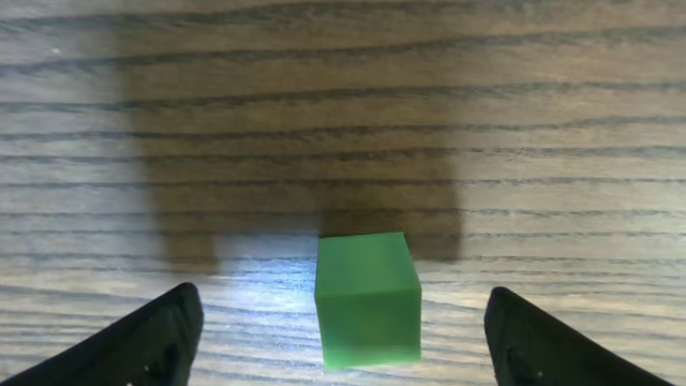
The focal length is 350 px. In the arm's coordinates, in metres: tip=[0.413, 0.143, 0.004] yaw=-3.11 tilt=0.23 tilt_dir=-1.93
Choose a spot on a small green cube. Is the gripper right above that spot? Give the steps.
Small green cube: pixel (368, 298)
Spot straight below the gripper: (344, 300)
Gap right in the picture ≈ 0.006 m
Gap up in the picture ≈ 0.007 m
Picture right, in the arm's axes = (cos(yaw), sin(yaw)) = (cos(-3.11), sin(-3.11)) = (-1.000, -0.032)
Picture up, in the arm's axes = (-sin(yaw), cos(yaw)) = (0.032, -1.000)
Move = gap right · picture right + gap up · picture up = 0.006 · (-1.000, -0.032) + 0.007 · (0.032, -1.000) = (-0.006, -0.007) m
Goal = tip + move = (0.413, 0.143) + (-0.006, -0.007) = (0.407, 0.136) m
Distance to move = √((-0.006)² + (-0.007)²) = 0.009 m
Lined up (within 0.02 m)? 0.009 < 0.02, so yes
